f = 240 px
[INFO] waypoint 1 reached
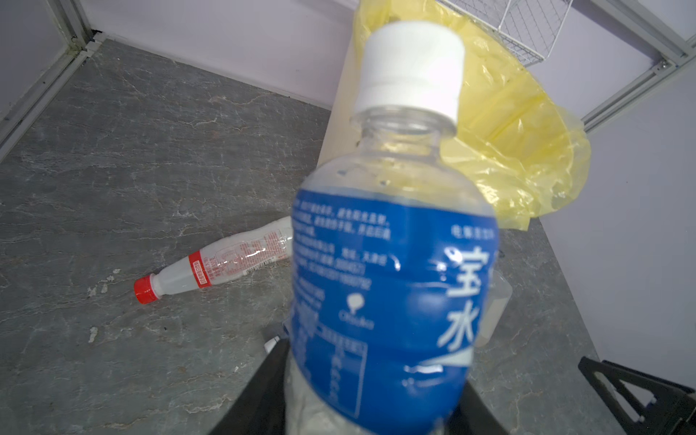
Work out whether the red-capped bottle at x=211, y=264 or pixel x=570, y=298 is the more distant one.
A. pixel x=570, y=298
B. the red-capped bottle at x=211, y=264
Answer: A
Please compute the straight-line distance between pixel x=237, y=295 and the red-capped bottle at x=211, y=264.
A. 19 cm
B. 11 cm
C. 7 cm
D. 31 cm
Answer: C
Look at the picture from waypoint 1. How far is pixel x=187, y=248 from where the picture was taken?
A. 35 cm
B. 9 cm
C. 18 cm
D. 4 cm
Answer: A
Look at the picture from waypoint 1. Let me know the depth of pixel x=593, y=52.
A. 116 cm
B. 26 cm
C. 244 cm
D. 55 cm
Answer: D
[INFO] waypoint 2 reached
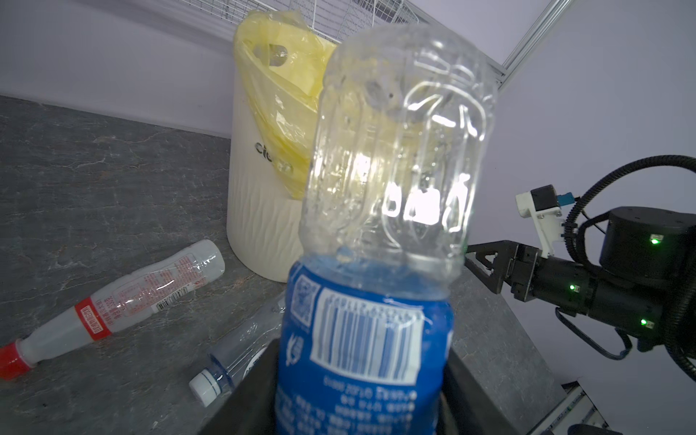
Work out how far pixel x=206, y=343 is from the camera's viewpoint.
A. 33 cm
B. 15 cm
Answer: A
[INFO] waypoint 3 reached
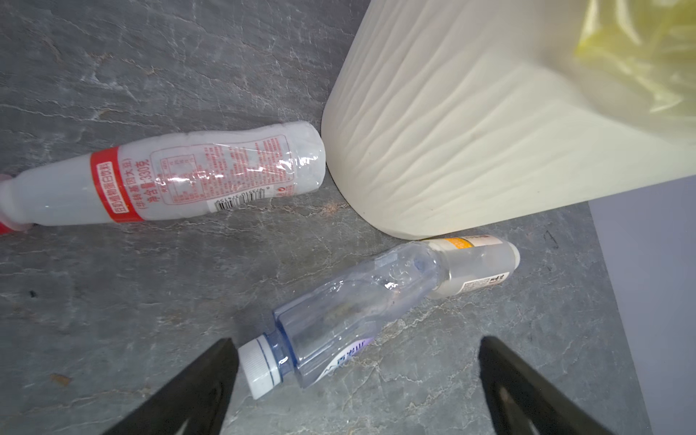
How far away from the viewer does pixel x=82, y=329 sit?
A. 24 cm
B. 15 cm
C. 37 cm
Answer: B
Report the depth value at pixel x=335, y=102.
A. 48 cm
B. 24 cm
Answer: B
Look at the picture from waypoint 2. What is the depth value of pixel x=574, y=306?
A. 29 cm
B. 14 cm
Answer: A
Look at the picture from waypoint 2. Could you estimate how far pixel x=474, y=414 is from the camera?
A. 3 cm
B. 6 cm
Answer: B
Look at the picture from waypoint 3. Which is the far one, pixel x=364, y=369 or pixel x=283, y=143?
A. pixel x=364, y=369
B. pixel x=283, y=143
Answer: A
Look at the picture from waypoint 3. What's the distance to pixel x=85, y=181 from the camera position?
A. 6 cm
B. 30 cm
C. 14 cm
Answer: C
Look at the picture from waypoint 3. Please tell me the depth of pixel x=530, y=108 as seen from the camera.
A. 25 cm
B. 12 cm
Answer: B
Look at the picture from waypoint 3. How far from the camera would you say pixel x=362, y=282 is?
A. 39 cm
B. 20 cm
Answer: B
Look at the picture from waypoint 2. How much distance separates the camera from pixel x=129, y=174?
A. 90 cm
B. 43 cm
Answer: B
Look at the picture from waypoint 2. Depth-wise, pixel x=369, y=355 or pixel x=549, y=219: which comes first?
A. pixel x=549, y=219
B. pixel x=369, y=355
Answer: B
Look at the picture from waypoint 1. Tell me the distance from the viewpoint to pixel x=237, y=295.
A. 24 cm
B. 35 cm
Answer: B
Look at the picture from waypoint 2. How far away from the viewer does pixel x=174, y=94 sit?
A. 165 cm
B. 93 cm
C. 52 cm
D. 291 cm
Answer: C
